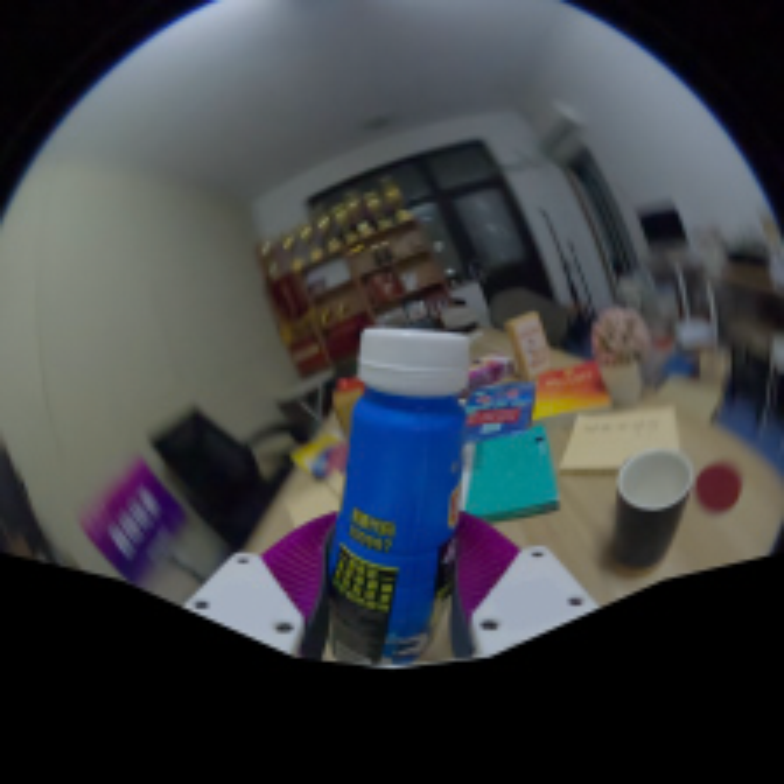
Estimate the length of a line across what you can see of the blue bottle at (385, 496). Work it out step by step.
Physical span: about 3.8 cm
Edge pixels: (345, 493), (457, 502)
Apparent span = sqrt((457 - 345)^2 + (502 - 493)^2) = 112 px
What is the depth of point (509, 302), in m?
2.74
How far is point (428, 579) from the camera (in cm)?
9.6
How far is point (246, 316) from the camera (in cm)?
260.3
